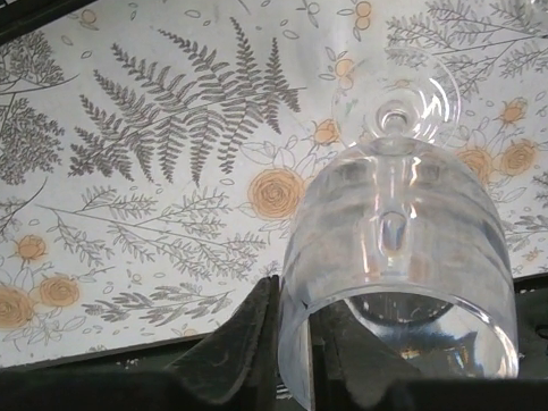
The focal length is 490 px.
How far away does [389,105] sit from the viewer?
0.334 m

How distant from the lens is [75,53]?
29.8cm

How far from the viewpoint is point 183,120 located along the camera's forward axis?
32.2 centimetres

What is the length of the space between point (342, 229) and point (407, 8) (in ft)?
0.742

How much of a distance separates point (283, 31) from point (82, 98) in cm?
13.0

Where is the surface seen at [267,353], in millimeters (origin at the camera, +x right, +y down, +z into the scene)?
(-1, 28, 90)

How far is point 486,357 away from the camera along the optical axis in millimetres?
134

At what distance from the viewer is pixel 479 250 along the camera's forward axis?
137 millimetres

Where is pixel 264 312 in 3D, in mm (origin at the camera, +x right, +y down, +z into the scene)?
(-2, 24, 108)

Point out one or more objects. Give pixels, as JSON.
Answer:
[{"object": "wine glass", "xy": [390, 235]}]

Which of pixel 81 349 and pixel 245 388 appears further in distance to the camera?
pixel 81 349

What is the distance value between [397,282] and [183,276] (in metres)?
0.272

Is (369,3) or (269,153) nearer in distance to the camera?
(369,3)

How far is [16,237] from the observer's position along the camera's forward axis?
0.343 m

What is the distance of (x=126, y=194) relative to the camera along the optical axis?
339 mm

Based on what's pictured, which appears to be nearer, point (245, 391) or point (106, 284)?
point (245, 391)

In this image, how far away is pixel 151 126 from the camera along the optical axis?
0.322m

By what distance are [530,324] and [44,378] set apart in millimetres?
486
